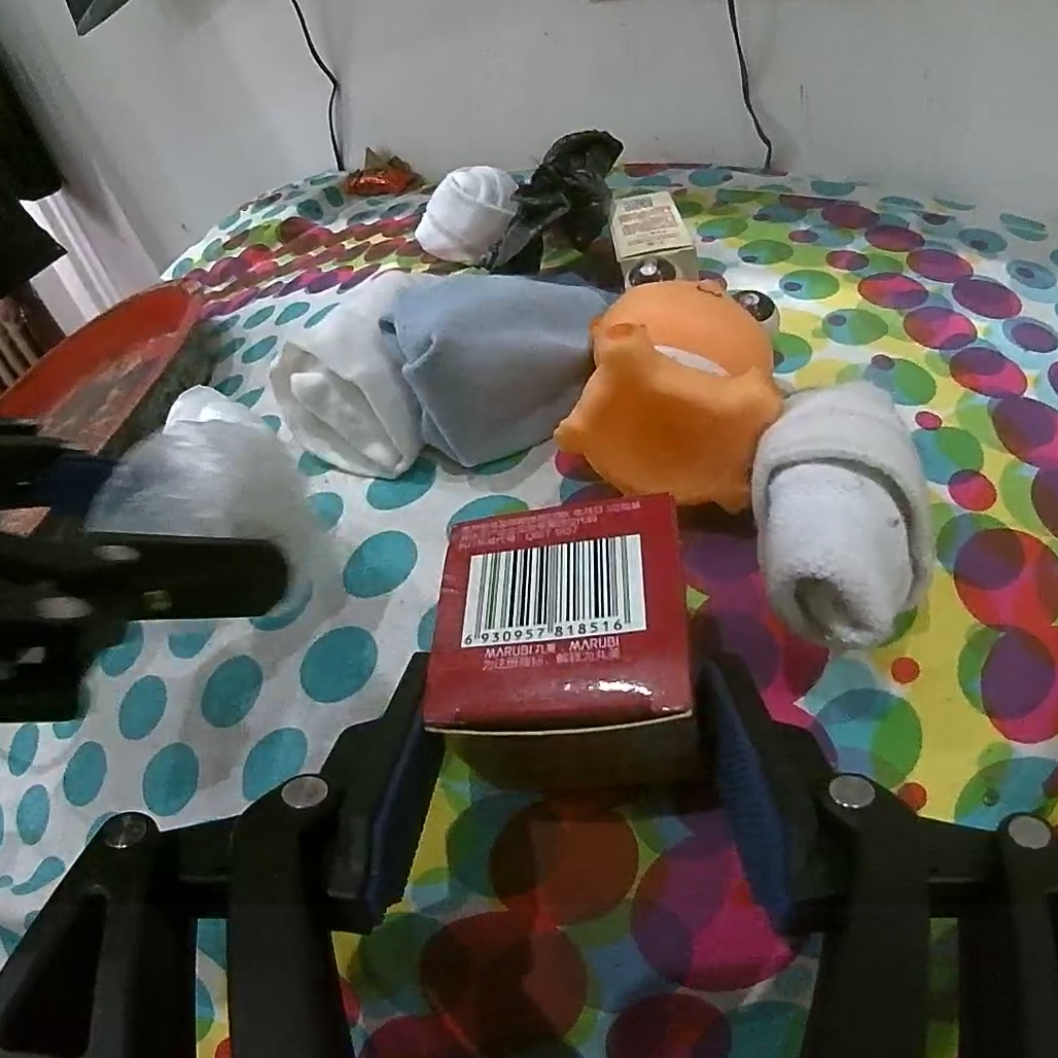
1. What's the red carton @ (562, 634)'s width?
Around 1.7 in
2. depth check: the orange toy @ (676, 407) vs the red carton @ (562, 634), which is farther
The orange toy
